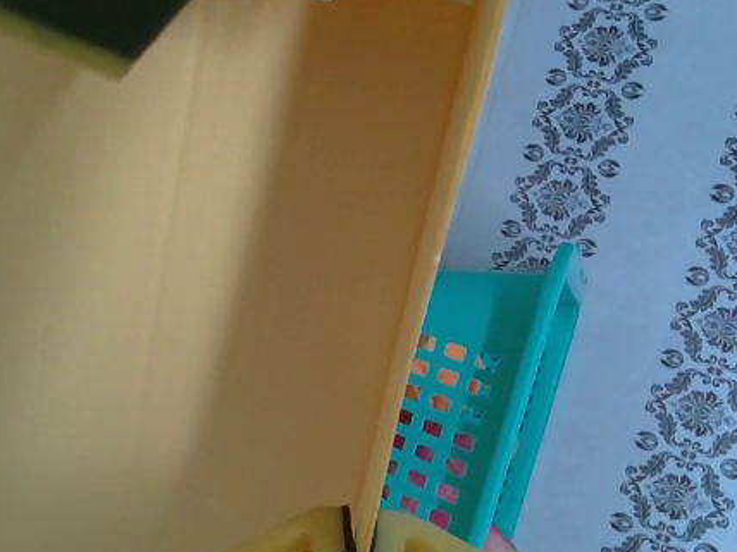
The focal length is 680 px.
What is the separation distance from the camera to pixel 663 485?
463 millimetres

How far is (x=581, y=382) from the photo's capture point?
48.7 cm

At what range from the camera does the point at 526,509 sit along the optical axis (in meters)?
0.489

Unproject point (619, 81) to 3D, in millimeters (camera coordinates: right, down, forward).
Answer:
(183, -142, 501)

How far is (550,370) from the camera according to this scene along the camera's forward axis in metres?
0.481

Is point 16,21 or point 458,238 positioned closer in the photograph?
point 16,21

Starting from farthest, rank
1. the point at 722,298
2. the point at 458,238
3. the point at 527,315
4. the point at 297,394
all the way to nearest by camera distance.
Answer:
1. the point at 458,238
2. the point at 722,298
3. the point at 527,315
4. the point at 297,394

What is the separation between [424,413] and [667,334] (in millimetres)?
276

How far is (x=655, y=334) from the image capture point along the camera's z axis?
47.5cm

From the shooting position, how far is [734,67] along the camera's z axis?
47.9 centimetres

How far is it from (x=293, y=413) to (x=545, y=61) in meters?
0.466

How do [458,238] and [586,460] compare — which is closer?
[586,460]

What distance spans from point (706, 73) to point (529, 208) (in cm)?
15.3

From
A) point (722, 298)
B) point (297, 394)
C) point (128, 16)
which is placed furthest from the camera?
point (722, 298)

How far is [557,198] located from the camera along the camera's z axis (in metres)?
0.505

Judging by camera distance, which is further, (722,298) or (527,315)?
(722,298)

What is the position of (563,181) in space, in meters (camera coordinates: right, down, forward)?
(0.144, -0.070, 0.506)

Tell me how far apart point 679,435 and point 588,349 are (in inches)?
3.26

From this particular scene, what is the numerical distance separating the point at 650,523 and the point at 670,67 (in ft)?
1.055

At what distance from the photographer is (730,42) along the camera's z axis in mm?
481

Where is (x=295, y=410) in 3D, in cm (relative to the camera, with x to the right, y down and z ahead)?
(-1.3, 2.3, 11.7)

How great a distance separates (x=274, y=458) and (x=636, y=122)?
45.3 centimetres

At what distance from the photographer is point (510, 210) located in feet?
1.689
